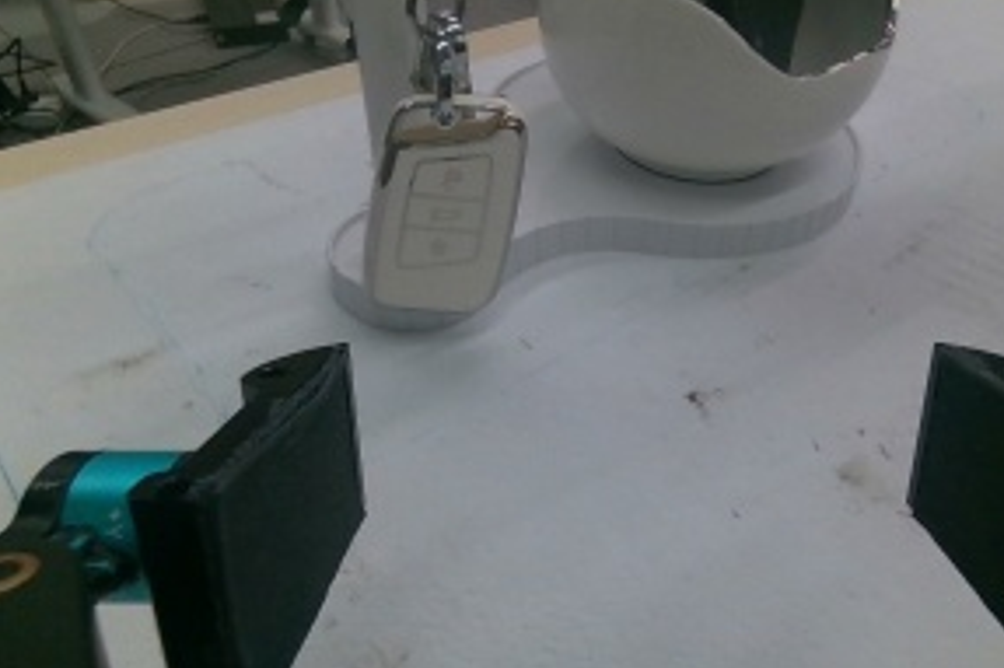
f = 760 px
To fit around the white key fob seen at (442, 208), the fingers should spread 1.5in.
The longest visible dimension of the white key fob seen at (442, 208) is 2.5in.
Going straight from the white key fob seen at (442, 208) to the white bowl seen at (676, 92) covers 3.8in.
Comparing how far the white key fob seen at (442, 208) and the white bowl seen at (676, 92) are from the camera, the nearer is the white key fob.
